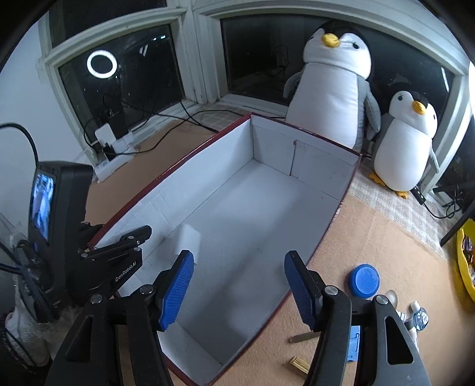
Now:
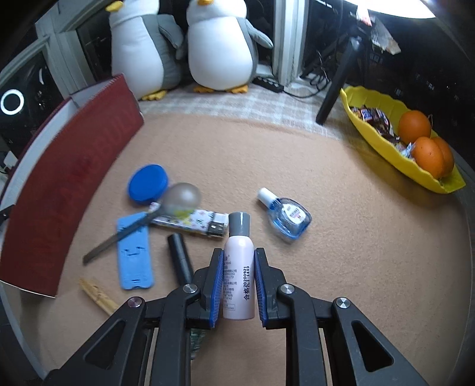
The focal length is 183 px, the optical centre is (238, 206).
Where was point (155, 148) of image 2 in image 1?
[360, 242]
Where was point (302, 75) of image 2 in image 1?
[435, 189]
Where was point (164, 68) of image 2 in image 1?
[356, 142]
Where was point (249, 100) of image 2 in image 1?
[409, 209]
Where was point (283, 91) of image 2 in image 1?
[424, 203]
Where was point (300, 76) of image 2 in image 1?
[433, 188]
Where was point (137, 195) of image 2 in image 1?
[361, 292]
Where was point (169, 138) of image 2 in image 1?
[369, 234]
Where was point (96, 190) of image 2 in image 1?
hidden
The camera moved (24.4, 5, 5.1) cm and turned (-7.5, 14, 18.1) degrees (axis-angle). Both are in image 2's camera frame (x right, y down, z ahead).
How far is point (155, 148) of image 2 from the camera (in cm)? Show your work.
In image 1: (360, 242)
Lens distortion: too large to triangulate
Depth by eye ≈ 22.5 cm
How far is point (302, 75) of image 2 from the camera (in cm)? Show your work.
In image 1: (435, 189)
Lens distortion: too large to triangulate
Depth by eye ≈ 28.8 cm
